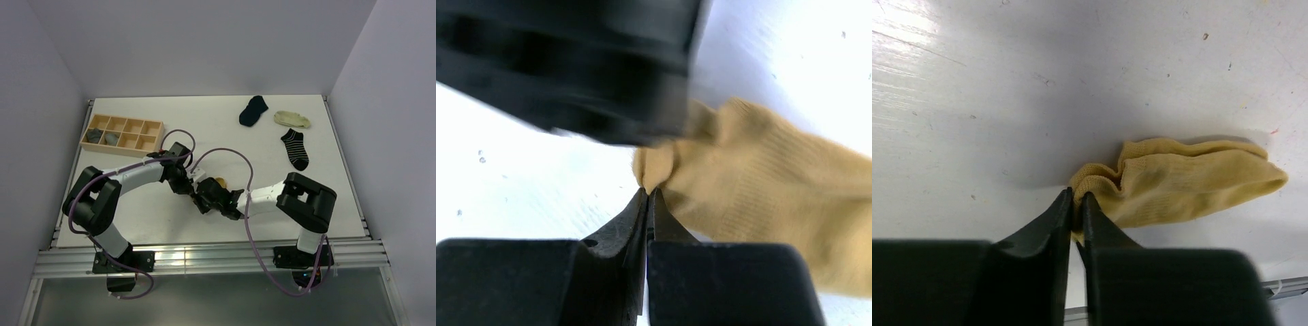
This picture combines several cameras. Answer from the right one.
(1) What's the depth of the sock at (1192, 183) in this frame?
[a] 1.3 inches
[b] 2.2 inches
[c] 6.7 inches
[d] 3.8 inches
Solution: c
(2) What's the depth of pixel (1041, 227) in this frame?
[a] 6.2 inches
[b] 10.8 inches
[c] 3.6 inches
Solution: c
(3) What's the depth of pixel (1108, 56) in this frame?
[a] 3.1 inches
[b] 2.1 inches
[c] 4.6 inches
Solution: c
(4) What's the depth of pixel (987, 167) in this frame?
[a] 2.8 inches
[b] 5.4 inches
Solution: b
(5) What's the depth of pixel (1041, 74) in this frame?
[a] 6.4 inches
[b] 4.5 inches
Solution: b
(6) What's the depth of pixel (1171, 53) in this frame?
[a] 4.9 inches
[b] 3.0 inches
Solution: a
